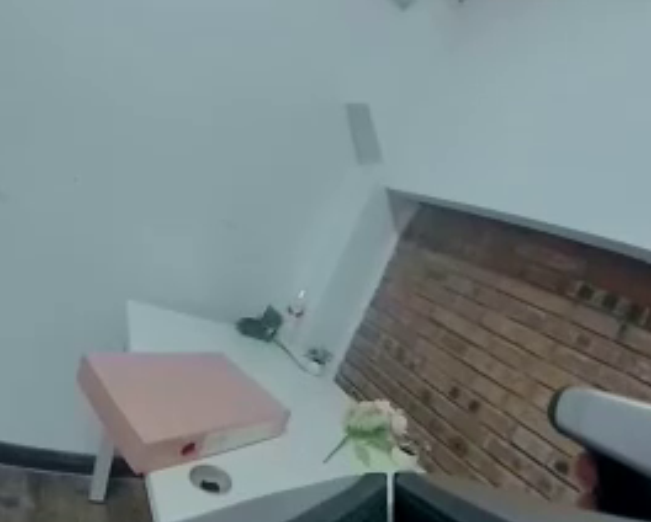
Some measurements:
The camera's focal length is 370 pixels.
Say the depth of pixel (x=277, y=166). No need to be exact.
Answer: roughly 1293mm
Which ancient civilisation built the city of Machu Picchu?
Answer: Machu Picchu was built by the Inca.
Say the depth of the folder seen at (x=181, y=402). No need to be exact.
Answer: roughly 583mm
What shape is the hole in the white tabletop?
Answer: The hole in the tabletop is round.
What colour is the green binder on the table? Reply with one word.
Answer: Pink
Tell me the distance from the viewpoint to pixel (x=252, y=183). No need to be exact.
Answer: roughly 1265mm
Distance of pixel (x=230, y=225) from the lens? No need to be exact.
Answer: roughly 1264mm
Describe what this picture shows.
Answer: A white table in the corner of a room holds a binder and some flowers, with a white wall and a section of brickwork behind it.
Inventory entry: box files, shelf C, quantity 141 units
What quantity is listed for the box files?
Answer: 141 units
